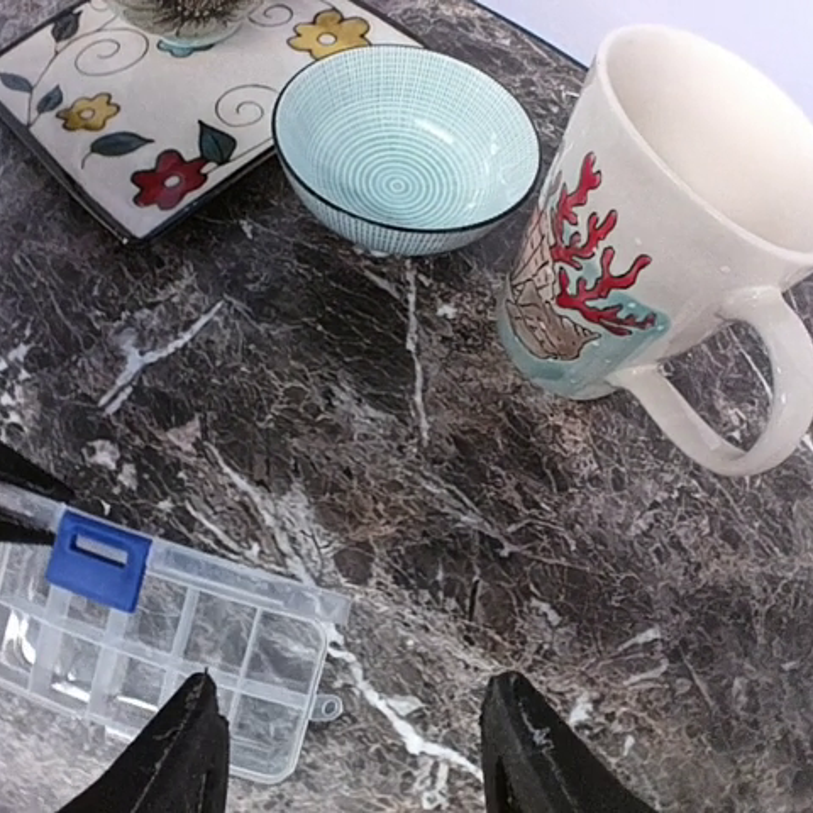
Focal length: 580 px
Query: If both were the same real size, which would look bigger in the photo: the floral tile at 144,122 or the blue latch at 100,559? Format: JSON
Result: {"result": "the blue latch"}
Query: With scissors working up from the picture's bottom, which of the mug at 695,195 or the blue latch at 100,559 do they reach first? Format: JSON
Result: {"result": "the blue latch"}
Query: If an editor dragged the two together until they overlapped, respecting occlusion by depth, which of the blue latch at 100,559 or the floral tile at 144,122 would stay fully visible? Format: JSON
Result: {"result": "the blue latch"}
Query: If I put my fingers on the right side of the mug at 695,195, from the camera's view, are they between the mug at 695,195 and the blue latch at 100,559? Format: JSON
Result: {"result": "no"}
Query: If the image were flipped left-to-right, on which side of the mug at 695,195 would the blue latch at 100,559 be, left or right? Format: JSON
Result: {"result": "right"}
